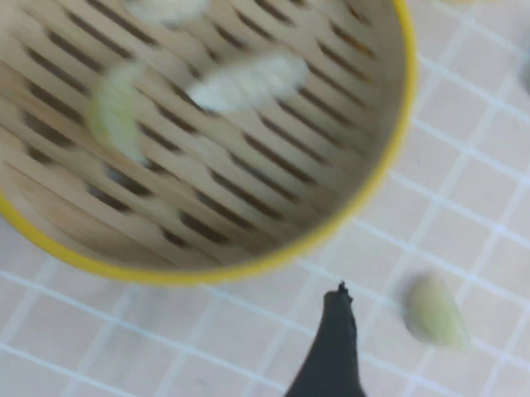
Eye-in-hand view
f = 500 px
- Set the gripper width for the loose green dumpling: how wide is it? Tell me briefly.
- About 1.4 inches, judging by the image.
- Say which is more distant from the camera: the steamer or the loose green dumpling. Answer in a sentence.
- That would be the loose green dumpling.
